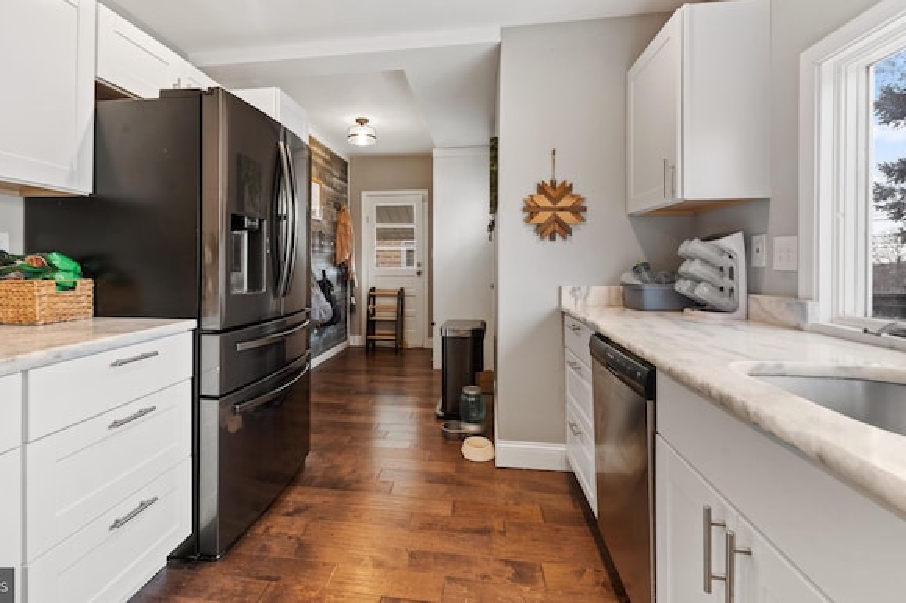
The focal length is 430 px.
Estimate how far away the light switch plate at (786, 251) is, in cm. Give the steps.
Opposite edges: (784, 235), (784, 271)
True size ≈ 13.0 cm
Size in pixels = 271 − 235 = 36 px
Distance = focal length × true size ÷ size in pixels = 430 × 13.0 ÷ 36 = 155.3 cm
